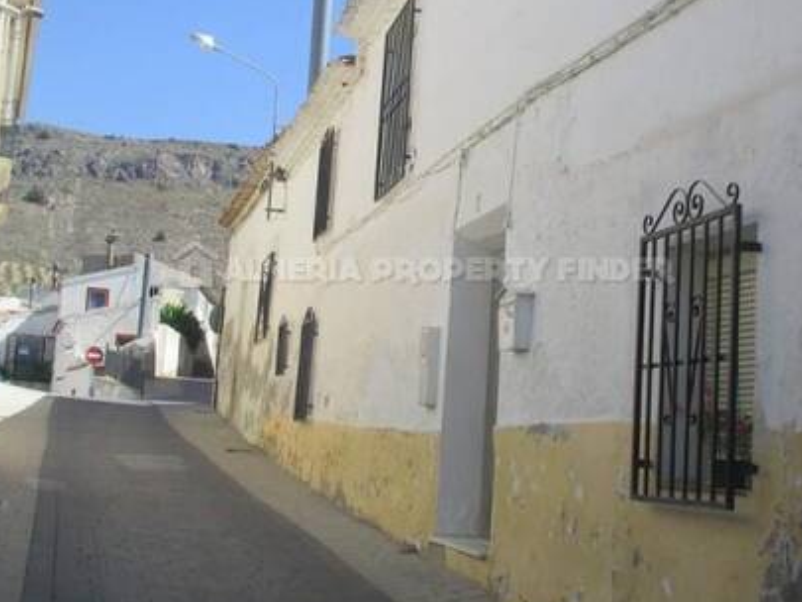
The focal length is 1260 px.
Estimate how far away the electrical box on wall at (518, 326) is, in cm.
712.1
